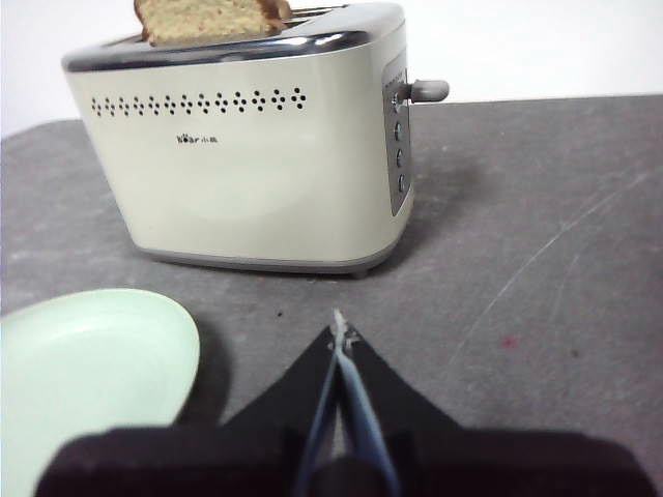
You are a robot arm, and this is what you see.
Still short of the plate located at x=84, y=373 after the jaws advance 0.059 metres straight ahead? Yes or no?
Yes.
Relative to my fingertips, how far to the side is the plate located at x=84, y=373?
Estimate: 16.3 centimetres to the left.
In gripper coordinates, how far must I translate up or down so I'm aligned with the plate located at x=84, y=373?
Go 11.2 centimetres down.
